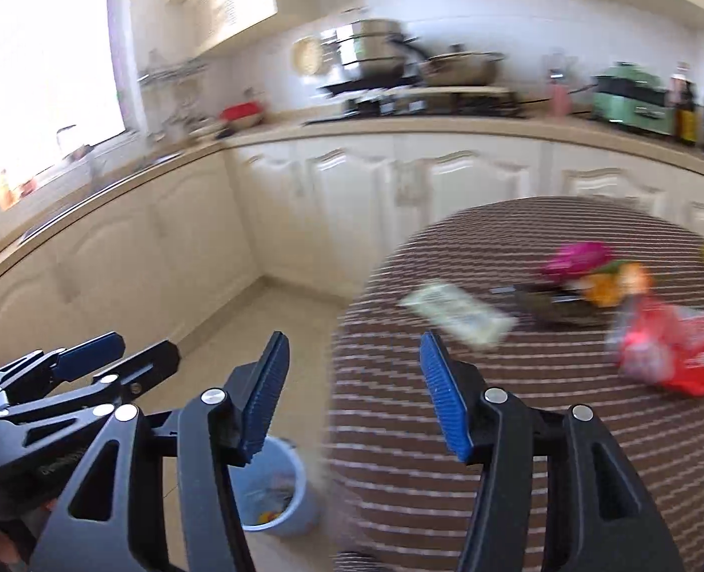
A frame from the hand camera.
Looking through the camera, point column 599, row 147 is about 0.504 m away.
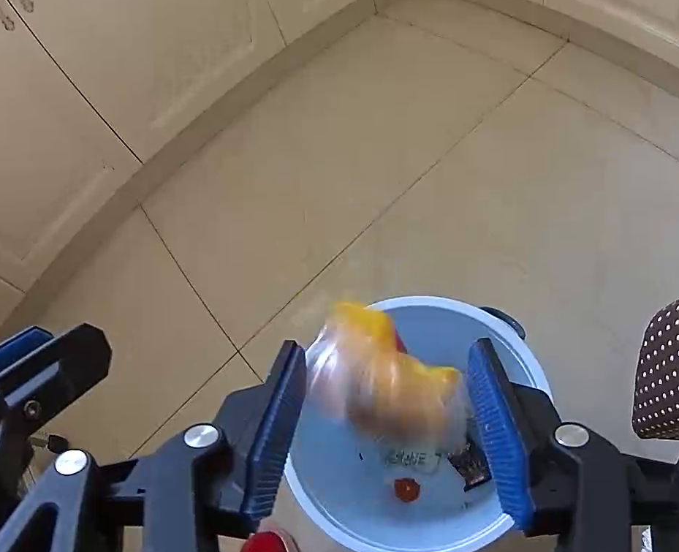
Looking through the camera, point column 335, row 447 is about 0.496 m away.
